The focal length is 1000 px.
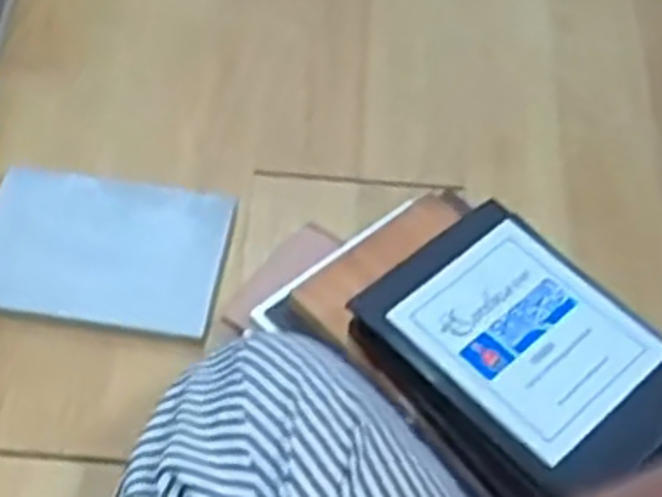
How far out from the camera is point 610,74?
1.068 metres

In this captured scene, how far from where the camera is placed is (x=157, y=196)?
880 millimetres

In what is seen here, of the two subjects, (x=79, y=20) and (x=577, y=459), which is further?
(x=79, y=20)

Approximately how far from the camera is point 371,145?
3.145ft

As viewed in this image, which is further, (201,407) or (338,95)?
(338,95)

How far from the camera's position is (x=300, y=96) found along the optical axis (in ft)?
3.301

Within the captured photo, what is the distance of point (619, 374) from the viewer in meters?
0.675

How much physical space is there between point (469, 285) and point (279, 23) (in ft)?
1.508

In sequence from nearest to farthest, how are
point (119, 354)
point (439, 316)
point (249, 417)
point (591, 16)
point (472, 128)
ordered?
point (249, 417) → point (439, 316) → point (119, 354) → point (472, 128) → point (591, 16)

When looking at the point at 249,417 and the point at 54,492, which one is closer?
the point at 249,417

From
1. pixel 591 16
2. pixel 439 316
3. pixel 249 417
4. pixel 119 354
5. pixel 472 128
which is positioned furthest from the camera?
pixel 591 16

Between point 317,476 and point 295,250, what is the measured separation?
280 mm

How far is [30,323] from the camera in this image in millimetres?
817

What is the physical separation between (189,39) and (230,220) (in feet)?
0.850

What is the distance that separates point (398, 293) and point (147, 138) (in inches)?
14.59

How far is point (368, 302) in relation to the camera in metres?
0.700

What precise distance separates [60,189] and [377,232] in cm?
29.5

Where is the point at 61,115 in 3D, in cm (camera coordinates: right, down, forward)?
(-26.0, -12.8, 97.1)

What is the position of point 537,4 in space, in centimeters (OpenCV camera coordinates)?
(23.1, -27.3, 113.0)

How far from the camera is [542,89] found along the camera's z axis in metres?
1.053

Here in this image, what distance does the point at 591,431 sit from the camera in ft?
2.120

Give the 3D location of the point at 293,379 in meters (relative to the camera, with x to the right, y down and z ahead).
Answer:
(-0.024, 0.085, 0.648)

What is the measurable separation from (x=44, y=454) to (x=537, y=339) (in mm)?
380
